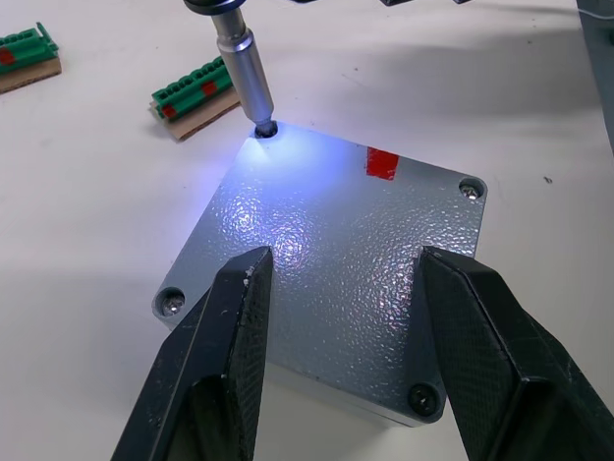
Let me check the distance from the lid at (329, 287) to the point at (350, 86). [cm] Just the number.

14.8

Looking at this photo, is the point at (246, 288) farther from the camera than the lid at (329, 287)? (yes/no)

no

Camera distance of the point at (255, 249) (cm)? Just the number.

9.8

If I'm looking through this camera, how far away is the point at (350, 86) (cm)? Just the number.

21.0

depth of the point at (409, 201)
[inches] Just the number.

4.6

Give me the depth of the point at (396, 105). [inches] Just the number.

8.0

